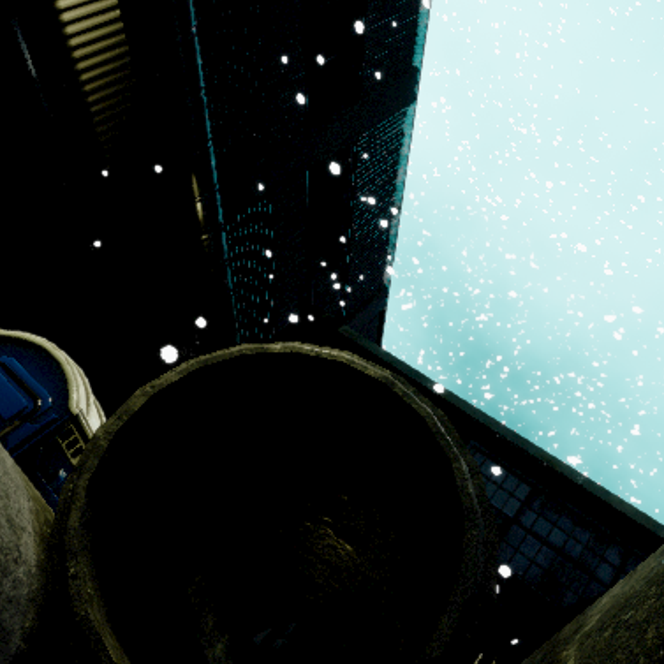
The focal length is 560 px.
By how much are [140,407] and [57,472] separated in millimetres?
3100

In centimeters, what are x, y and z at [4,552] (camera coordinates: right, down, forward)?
(-122, 82, 204)

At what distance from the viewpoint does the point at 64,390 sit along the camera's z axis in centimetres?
526

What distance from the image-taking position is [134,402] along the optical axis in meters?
2.92

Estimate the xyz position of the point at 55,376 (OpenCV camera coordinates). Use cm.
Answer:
(-272, 43, 537)

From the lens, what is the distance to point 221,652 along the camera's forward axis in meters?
6.26

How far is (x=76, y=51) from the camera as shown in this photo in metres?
7.76

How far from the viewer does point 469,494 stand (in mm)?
2664

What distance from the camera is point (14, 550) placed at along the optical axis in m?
2.12

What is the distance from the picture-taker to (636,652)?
45.4 inches

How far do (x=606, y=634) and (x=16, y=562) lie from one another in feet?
6.62

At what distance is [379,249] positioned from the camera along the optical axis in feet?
62.8

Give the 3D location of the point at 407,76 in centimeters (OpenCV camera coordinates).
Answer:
(192, -664, 1464)

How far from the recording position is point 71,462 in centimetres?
539

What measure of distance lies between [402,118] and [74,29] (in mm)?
10199
